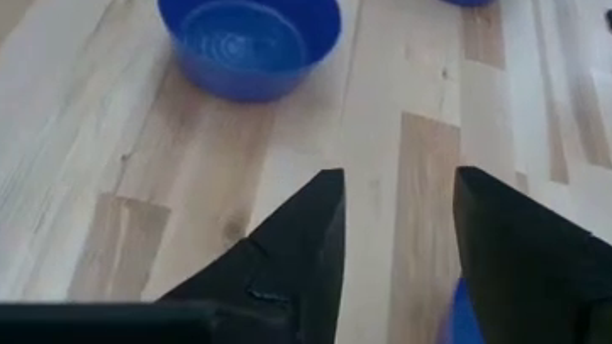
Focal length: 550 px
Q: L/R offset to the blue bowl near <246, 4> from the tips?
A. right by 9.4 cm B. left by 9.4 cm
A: B.
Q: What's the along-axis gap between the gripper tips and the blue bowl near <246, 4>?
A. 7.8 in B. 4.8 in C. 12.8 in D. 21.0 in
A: C.
